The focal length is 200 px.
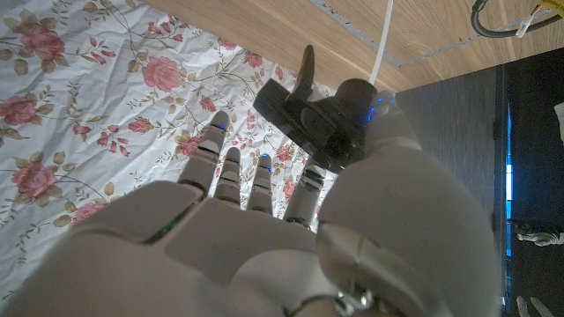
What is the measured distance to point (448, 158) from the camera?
1638mm

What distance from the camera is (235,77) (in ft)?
1.939

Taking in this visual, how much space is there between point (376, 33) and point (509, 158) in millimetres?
1660

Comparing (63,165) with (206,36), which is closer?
(63,165)

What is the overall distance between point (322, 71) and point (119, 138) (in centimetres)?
63.9

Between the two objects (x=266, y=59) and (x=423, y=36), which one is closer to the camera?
(x=423, y=36)

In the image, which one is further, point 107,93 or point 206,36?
point 206,36

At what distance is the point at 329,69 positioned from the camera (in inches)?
27.72

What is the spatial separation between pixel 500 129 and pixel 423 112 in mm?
517

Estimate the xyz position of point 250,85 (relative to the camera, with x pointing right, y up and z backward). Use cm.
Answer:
(-10.8, 22.9, -61.4)

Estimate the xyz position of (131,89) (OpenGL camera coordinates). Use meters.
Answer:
(-0.349, 0.160, -0.447)

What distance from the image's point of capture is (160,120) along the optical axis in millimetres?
484

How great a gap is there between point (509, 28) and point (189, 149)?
2.779 ft

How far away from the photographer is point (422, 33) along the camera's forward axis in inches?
20.17

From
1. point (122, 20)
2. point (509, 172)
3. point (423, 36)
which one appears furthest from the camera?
point (509, 172)

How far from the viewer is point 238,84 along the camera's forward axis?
23.31 inches

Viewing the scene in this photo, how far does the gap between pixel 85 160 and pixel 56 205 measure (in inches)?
3.53

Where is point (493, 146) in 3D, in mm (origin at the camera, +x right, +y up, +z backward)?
(1539, 128, -1455)

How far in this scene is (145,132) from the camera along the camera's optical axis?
464 mm

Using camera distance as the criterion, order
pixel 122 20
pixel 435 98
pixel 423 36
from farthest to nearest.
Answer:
pixel 435 98 → pixel 423 36 → pixel 122 20

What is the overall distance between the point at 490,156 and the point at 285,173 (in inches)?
68.02

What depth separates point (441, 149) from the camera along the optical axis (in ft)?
5.506

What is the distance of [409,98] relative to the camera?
73.90 inches
